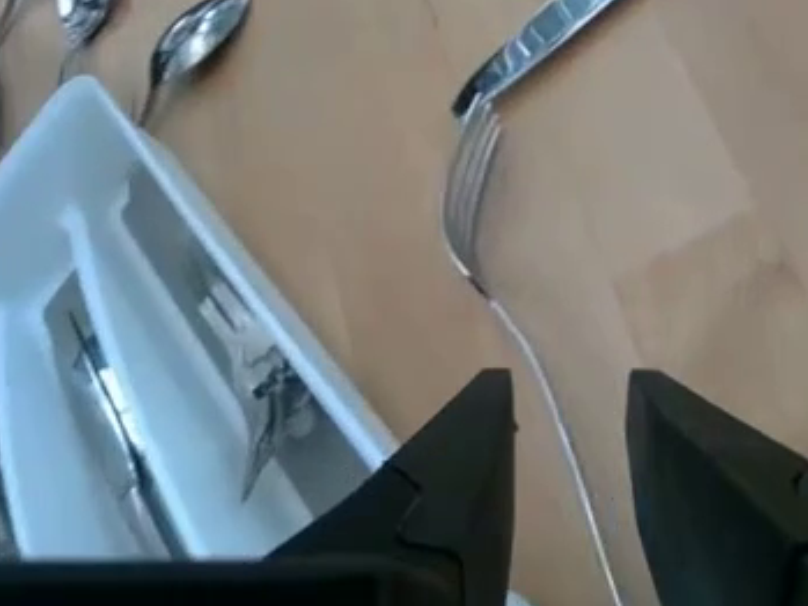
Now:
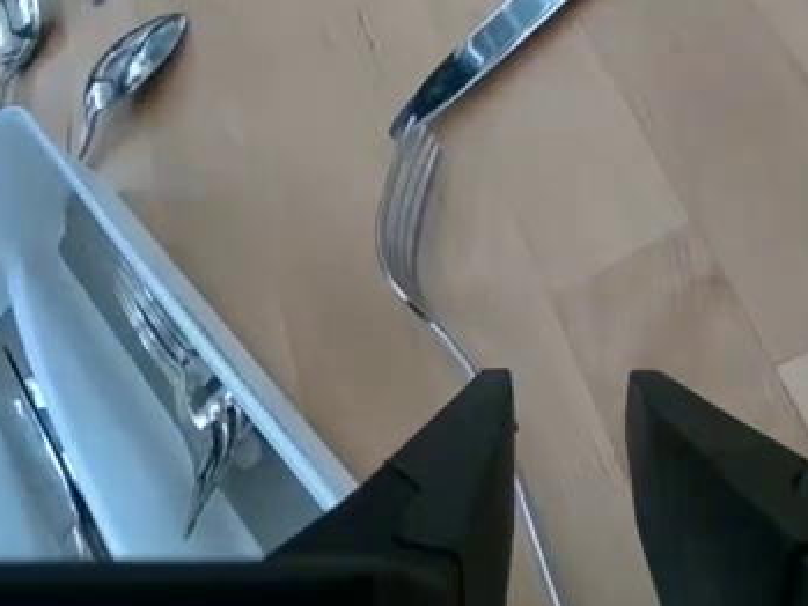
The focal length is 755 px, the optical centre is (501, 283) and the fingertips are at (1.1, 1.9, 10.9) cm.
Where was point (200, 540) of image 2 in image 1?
[256, 504]
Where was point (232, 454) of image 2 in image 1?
[288, 423]
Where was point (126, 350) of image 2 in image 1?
[185, 319]
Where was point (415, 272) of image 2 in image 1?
[475, 251]
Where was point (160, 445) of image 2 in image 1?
[218, 413]
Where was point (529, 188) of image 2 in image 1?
[592, 169]
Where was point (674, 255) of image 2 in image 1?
[739, 241]
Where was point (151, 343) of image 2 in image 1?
[210, 311]
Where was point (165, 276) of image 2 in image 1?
[225, 244]
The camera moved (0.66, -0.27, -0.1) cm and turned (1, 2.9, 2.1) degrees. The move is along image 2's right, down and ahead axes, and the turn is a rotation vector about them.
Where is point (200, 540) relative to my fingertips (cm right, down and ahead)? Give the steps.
Same point in image 1: (256, 504)
Lens distortion: small
Corrected for the turn = (256, 504) rotated by (-1, -2.9, -2.1) degrees = (220, 532)
Disparity in x = 220 − 200 = 20 px
Pixels from centre = 220 − 501 = -281 px
Depth = (focal length × move right − pixels from centre × move ahead) ÷ disparity = (755 × 0.66 − (-281) × (-0.1)) ÷ 20 = (498.3 − 28.1) ÷ 20 = 470.2 ÷ 20 = 23.5 cm
Right of the camera ≈ -9.5 cm
Down from the camera ≈ 8.1 cm
Offset = (right, down, depth) − fingertips = (-9.5, 8.1, 23.5) − (1.1, 1.9, 10.9) = (-10.6, 6.2, 12.6) cm
Would the fingertips close on that exact spot? no
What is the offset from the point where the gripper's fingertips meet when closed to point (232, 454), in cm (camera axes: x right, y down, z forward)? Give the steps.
Same point in image 1: (288, 423)
Lens distortion: small
Corrected for the turn = (288, 423) rotated by (-1, -2.9, -2.1) degrees = (251, 448)
Disparity in x = 251 − 232 = 19 px
Pixels from centre = 251 − 501 = -250 px
Depth = (focal length × move right − pixels from centre × move ahead) ÷ disparity = (755 × 0.66 − (-250) × (-0.1)) ÷ 19 = (498.3 − 25) ÷ 19 = 473.3 ÷ 19 = 24.9 cm
Right of the camera = (x − centre x) × depth ÷ focal length = (232 − 501) × 24.9 ÷ 755 = -8.9 cm
Down from the camera = (y − centre y) × depth ÷ focal length = (454 − 283) × 24.9 ÷ 755 = 5.6 cm
Offset = (right, down, depth) − fingertips = (-8.9, 5.6, 24.9) − (1.1, 1.9, 10.9) = (-10.0, 3.7, 14.0) cm
Would the fingertips close on that exact spot? no
